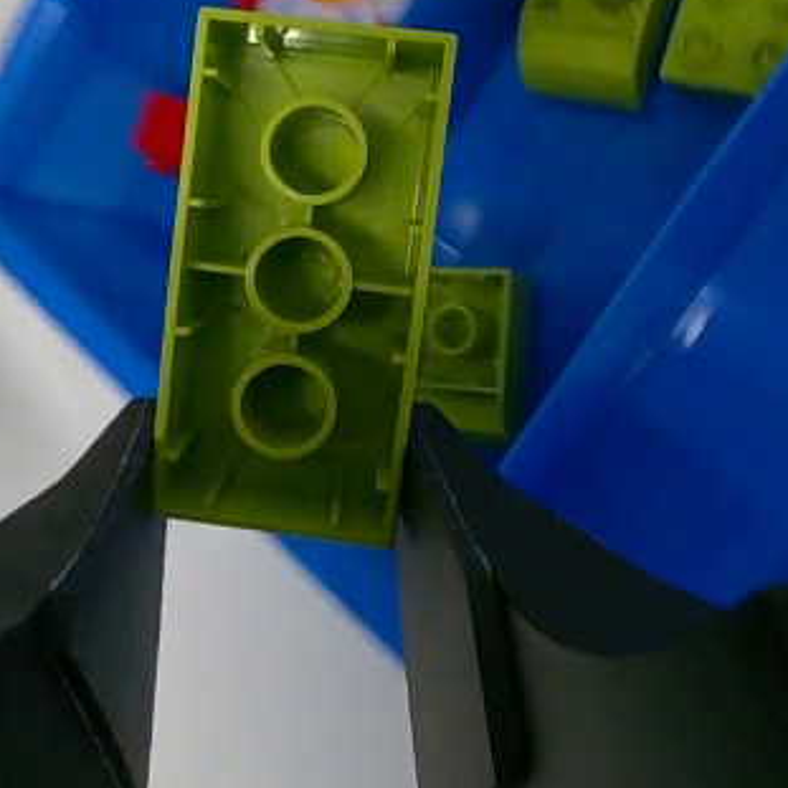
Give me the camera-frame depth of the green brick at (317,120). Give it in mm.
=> 130 mm
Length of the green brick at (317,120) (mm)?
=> 65 mm
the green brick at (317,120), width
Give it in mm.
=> 33 mm
